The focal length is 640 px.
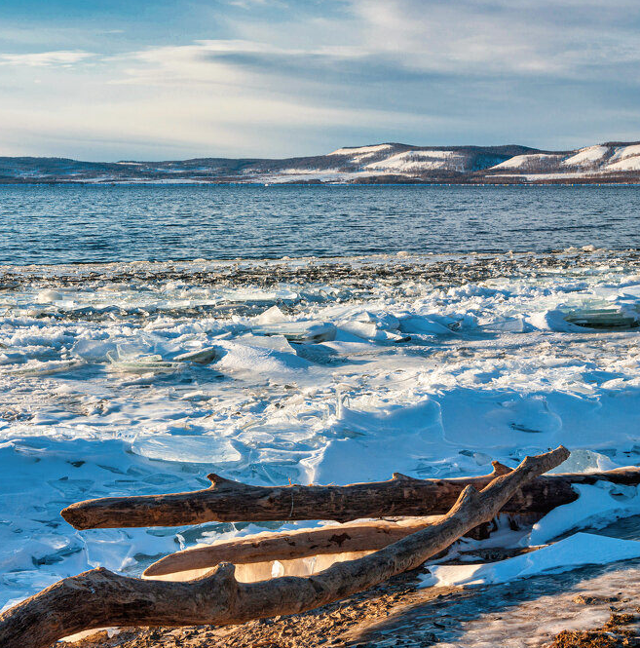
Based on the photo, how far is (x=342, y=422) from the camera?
19.0 ft

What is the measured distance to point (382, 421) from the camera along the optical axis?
19.1 ft

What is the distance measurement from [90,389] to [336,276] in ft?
33.5

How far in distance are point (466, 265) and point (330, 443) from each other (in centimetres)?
1426

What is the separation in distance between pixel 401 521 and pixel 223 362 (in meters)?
5.00

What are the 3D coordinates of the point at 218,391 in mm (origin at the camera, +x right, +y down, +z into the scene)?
(-1119, 741, 7152)

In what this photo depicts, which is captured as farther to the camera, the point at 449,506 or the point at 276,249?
the point at 276,249

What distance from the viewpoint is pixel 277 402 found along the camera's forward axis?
6.62 m

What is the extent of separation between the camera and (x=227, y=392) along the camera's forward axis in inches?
280

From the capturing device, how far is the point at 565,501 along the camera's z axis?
3.80m

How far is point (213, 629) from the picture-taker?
2924 mm

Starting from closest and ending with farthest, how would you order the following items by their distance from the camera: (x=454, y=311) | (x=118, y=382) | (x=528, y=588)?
(x=528, y=588)
(x=118, y=382)
(x=454, y=311)

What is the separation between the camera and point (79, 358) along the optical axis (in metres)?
8.40

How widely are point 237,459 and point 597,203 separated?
75822 mm

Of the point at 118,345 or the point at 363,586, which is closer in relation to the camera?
the point at 363,586

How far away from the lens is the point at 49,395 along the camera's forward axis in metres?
6.90

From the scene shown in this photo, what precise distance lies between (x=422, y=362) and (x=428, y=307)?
10.9ft

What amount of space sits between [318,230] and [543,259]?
16.5 metres

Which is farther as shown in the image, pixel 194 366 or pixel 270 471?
pixel 194 366

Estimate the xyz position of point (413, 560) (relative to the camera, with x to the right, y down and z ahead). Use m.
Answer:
(0.44, 1.12, 3.06)

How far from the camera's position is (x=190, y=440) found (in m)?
5.45

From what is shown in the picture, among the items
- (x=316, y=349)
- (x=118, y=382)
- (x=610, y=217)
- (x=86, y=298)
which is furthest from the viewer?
(x=610, y=217)

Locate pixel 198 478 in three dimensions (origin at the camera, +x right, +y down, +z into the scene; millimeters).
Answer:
(-926, 1177, 4942)
